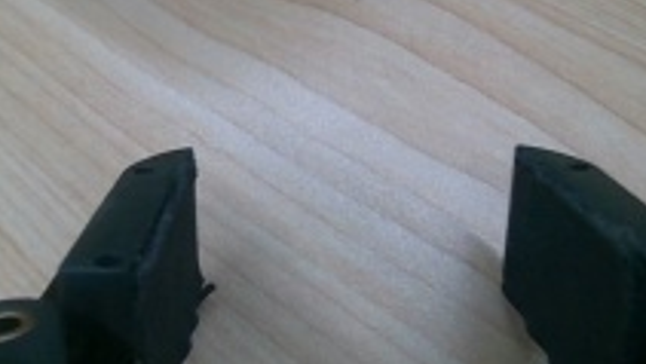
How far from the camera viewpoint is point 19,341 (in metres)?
0.059

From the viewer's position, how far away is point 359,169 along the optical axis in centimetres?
12.0

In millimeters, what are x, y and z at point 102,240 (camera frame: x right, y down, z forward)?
(-23, 6, 69)

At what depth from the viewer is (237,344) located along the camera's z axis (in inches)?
4.13

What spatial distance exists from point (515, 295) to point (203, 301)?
49mm

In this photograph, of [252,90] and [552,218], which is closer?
[552,218]

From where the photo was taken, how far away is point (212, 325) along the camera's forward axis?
106mm

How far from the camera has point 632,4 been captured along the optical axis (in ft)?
0.461

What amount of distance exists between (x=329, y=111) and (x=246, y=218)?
0.027 metres

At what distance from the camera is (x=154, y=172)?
0.086 meters

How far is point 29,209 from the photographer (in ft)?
0.380

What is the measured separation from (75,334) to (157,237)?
13 mm

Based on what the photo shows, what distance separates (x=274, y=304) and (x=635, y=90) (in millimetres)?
81

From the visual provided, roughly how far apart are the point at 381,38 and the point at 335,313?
0.192 feet

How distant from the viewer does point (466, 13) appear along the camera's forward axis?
13.9 cm

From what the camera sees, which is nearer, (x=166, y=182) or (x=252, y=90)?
(x=166, y=182)

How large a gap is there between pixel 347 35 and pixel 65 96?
5.8 centimetres

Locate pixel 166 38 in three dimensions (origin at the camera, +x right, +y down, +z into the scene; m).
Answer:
(-0.032, -0.030, 0.135)

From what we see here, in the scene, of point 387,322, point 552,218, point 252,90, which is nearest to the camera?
point 552,218

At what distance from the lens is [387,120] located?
126 millimetres

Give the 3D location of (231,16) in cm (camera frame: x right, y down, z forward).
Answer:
(-1.9, -3.5, 13.8)

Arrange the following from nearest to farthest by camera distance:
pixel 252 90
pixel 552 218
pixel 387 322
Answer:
pixel 552 218, pixel 387 322, pixel 252 90

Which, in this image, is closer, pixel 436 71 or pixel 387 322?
pixel 387 322
